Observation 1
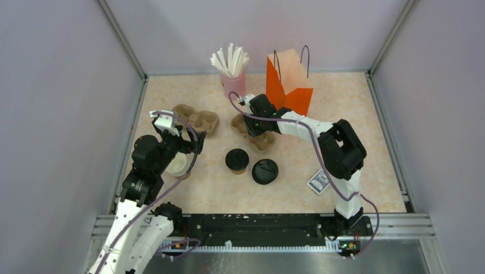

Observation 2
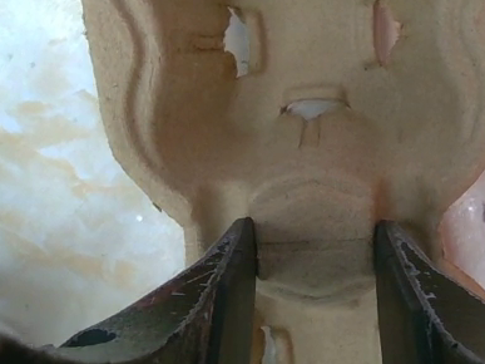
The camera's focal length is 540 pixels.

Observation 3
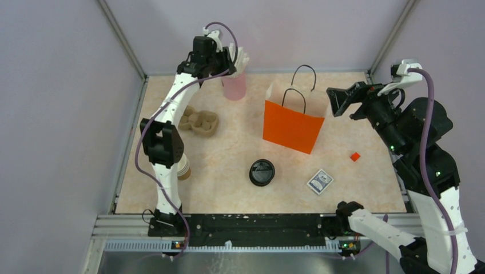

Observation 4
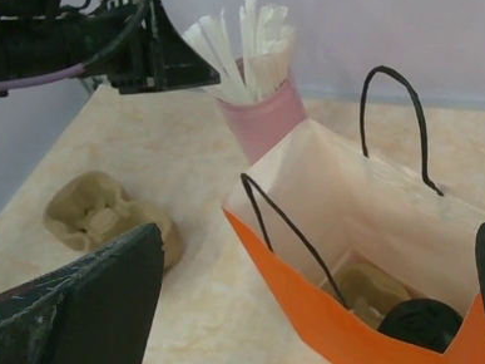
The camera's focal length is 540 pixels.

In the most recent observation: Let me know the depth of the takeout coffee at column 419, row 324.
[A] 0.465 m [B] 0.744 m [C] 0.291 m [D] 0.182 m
A

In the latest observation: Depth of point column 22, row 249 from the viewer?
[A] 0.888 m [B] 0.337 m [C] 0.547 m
A

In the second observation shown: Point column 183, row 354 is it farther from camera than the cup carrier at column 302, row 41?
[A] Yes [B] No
B

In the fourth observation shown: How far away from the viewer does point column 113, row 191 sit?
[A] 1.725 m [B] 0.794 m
B

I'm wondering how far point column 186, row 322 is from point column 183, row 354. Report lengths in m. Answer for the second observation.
0.012 m

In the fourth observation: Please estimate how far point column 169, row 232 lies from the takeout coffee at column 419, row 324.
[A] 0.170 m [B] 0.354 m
B

